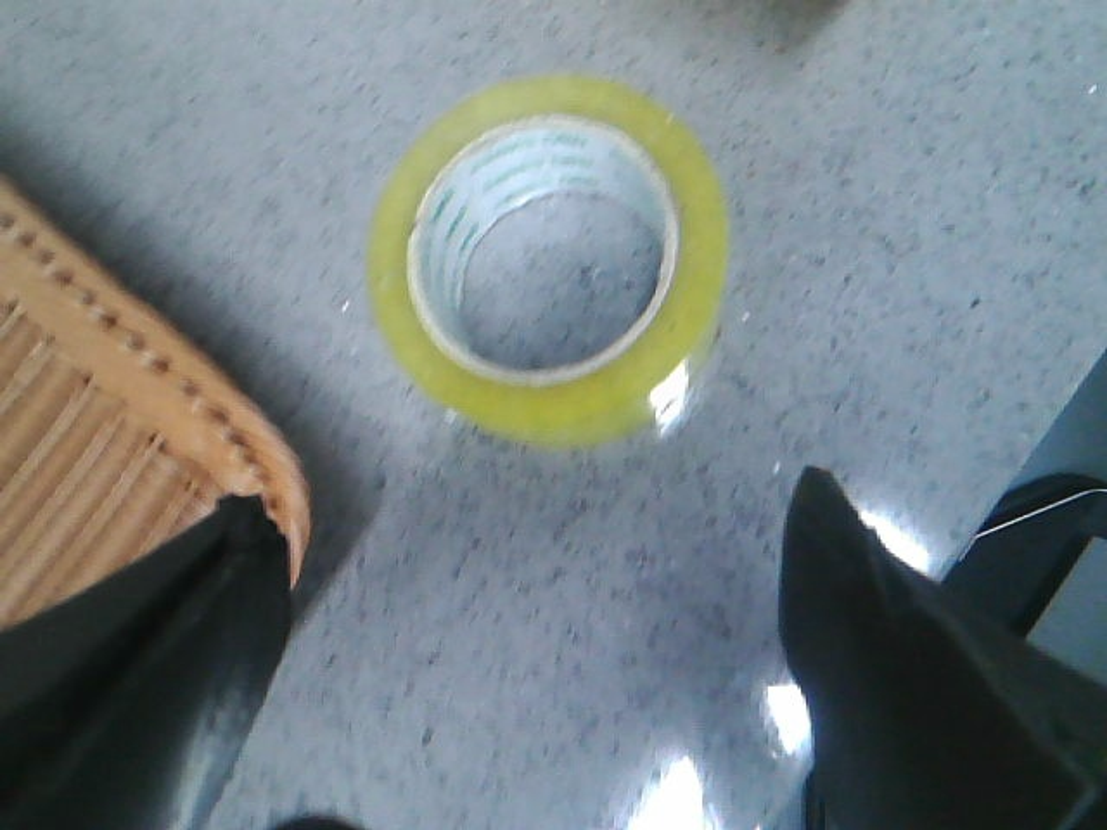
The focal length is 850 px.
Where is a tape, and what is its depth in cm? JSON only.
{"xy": [528, 139], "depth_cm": 27.0}
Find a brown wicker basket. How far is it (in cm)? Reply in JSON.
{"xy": [125, 433], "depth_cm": 30.4}
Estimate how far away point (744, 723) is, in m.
0.26
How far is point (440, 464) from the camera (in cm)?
29.6
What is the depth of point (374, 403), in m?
0.30
